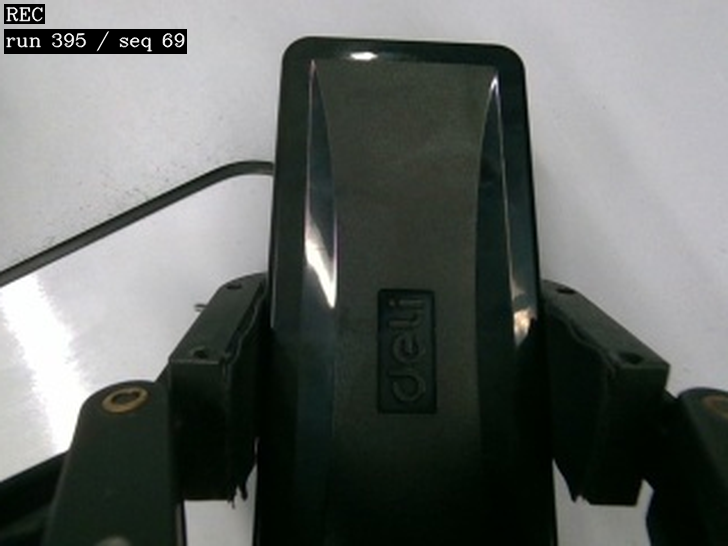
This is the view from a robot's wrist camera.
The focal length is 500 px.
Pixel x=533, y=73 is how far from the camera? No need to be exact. It's roughly 6 inches from the lens.
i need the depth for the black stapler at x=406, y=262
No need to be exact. The camera is 3 inches from the black stapler at x=406, y=262.
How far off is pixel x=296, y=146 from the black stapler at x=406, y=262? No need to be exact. It comes to 1 inch.
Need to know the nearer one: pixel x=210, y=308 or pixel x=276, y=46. Pixel x=210, y=308 is the nearer one.
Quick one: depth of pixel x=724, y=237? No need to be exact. Maybe 5 inches.
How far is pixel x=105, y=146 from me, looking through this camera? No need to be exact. Its depth is about 5 inches.
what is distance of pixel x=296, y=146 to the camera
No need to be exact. Somewhere near 3 inches.
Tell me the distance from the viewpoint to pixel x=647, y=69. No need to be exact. The camera is 6 inches from pixel x=647, y=69.
